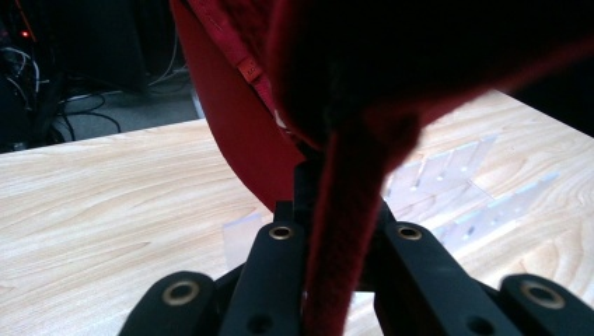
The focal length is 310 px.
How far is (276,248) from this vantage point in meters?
0.069

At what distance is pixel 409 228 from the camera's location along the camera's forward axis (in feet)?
0.253

